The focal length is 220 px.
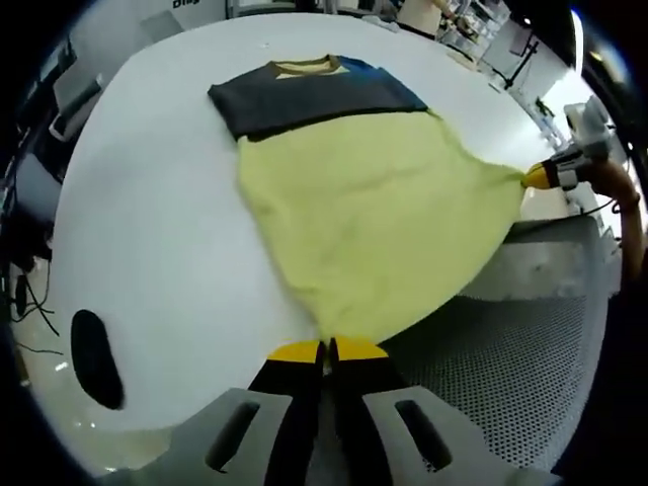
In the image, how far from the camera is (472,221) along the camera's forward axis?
0.700 feet

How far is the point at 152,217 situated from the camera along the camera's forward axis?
0.16 meters

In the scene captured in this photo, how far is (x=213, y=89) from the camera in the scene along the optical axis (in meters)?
0.23

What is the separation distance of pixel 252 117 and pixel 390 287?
23.6 cm

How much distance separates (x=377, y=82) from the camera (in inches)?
11.86

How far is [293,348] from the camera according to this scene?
9.7 centimetres

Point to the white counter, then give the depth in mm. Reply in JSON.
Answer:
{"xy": [152, 243], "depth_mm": 151}

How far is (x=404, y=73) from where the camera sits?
14.59 inches

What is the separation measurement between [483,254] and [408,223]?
10.2 centimetres

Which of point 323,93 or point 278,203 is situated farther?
point 323,93

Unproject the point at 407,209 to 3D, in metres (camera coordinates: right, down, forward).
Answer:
(0.079, -0.034, 0.203)

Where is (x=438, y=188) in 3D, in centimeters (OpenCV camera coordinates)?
(13.2, -6.5, 22.8)

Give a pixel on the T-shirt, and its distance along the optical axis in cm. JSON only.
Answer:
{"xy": [375, 218], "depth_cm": 19.1}

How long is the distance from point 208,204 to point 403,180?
0.20 meters

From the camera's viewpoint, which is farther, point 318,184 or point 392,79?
point 392,79

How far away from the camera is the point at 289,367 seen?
0.08m

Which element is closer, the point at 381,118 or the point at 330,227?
the point at 330,227

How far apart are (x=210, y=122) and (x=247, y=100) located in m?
0.06

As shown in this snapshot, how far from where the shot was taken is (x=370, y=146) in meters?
0.23
